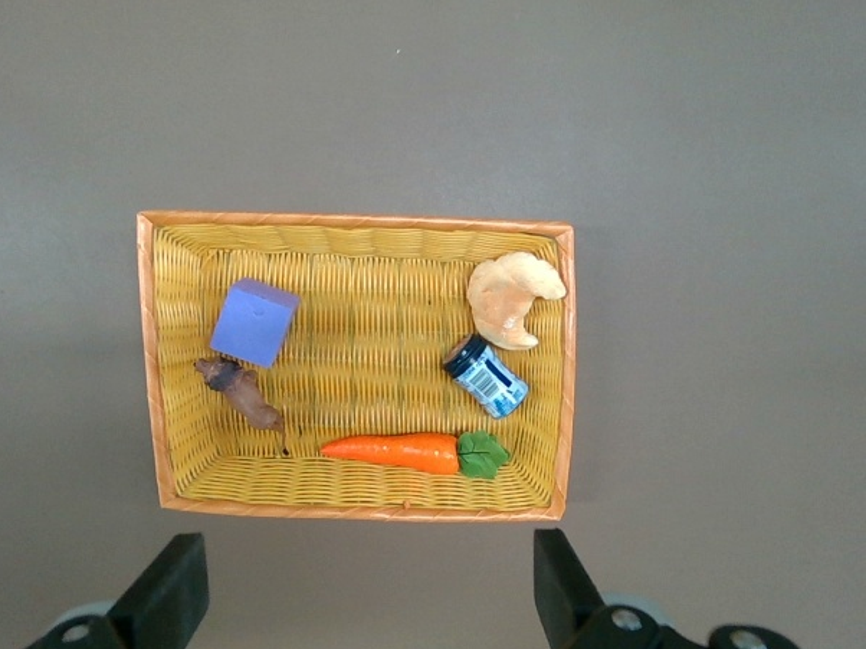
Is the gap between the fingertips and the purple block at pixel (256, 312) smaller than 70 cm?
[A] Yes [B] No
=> A
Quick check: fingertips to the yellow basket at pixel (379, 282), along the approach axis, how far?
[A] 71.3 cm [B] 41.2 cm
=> B
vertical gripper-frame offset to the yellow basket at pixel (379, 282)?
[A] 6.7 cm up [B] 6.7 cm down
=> A
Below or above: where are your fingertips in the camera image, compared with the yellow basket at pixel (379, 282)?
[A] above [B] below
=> B
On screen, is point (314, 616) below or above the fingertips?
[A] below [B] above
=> A
